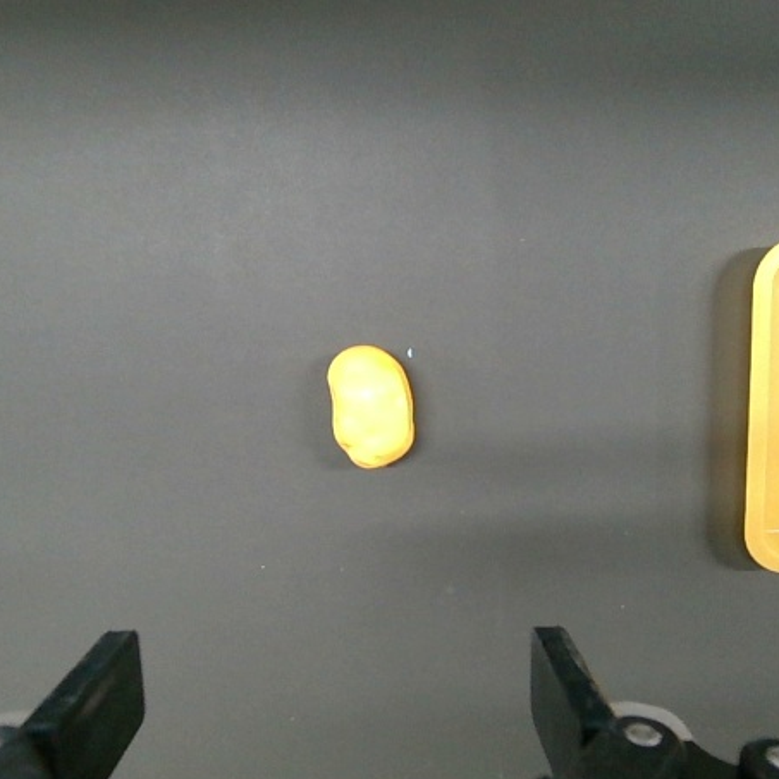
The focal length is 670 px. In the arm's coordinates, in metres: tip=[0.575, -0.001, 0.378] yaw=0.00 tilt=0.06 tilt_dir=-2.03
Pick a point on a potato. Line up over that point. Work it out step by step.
Potato: at (370, 404)
Spot straight below the gripper: (379, 437)
Offset right in the image ≈ -0.006 m
Offset up in the image ≈ 0.025 m
Image right, in the arm's axes = (cos(yaw), sin(yaw)) = (cos(0.00), sin(0.00)) = (1.000, 0.000)
Image up, in the arm's axes = (-sin(yaw), cos(yaw)) = (0.000, 1.000)
Move = offset right × image right + offset up × image up = -0.006 × (1.000, 0.000) + 0.025 × (0.000, 1.000) = (-0.006, 0.025) m
New position = tip + move = (0.575, -0.001) + (-0.006, 0.025) = (0.569, 0.024) m
Distance to move = √((-0.006)² + 0.025²) = 0.026 m
Lined up before moving (within 0.02 m)? 0.026 ≥ 0.02, so no
